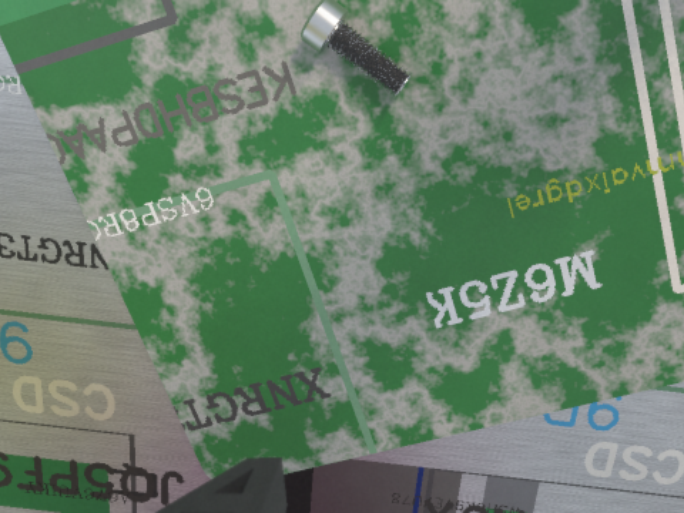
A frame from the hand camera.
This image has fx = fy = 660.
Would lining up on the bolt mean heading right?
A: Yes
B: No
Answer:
B
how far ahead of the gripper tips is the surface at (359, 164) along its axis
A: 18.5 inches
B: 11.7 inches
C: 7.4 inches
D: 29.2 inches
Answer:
C
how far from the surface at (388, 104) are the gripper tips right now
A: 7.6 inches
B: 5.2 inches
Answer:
A
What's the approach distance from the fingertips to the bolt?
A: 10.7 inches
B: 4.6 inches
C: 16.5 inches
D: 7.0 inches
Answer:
D
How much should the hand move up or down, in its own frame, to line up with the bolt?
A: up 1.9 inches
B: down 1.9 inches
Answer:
A
